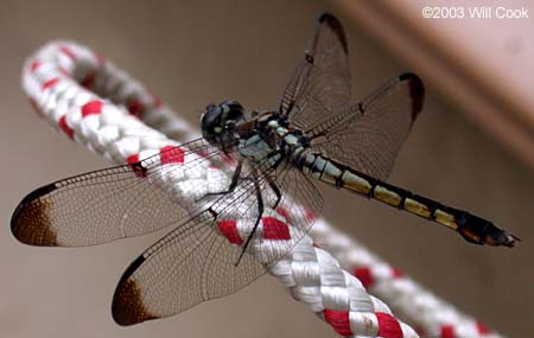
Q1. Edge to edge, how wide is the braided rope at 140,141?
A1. 0.4 in

